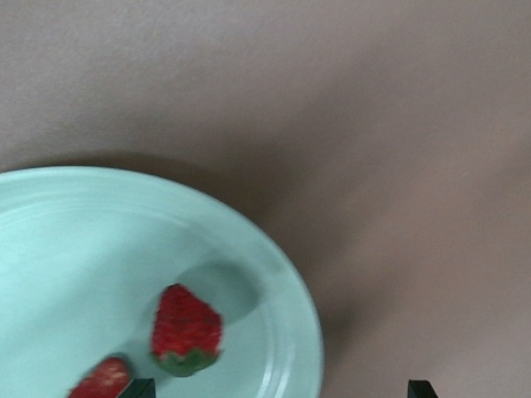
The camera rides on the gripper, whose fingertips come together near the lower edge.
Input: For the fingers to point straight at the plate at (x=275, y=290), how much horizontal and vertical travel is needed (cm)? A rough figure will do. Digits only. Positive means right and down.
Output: (-1, -3)
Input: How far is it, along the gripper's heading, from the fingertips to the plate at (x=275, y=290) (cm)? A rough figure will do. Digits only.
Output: 4
